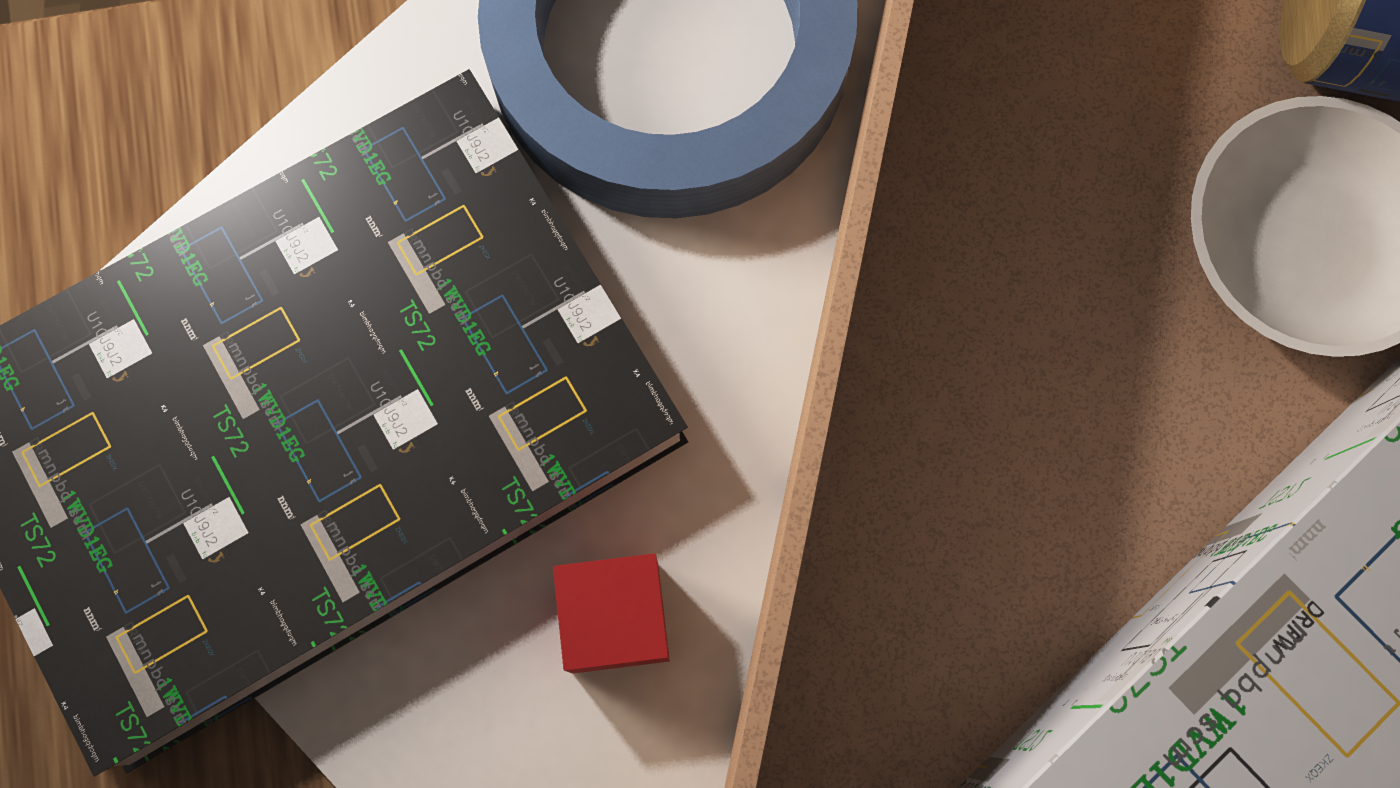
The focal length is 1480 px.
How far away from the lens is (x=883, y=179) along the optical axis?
436 millimetres

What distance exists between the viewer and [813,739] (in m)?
0.402

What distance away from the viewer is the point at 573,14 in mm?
451

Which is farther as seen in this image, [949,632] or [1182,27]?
[1182,27]

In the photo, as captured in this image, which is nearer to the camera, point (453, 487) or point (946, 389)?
point (453, 487)

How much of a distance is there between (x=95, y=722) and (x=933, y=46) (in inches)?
11.86

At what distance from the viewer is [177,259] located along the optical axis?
0.410m

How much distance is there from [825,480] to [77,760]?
22.0 centimetres

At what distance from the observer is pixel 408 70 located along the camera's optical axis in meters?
0.447

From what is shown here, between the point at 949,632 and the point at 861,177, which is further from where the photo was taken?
the point at 949,632

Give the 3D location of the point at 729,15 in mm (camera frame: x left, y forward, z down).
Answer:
(-9, 451, -115)

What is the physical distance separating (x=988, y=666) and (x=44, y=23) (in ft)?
1.115

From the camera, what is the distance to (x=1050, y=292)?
0.429 meters

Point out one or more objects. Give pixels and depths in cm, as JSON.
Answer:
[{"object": "book", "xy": [304, 421], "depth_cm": 40.1}]

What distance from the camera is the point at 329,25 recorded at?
0.453 metres

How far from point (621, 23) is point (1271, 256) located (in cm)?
20.3

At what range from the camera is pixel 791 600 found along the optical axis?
33.8cm

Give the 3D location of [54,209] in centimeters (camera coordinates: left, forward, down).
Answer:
(19.2, 44.1, -5.5)
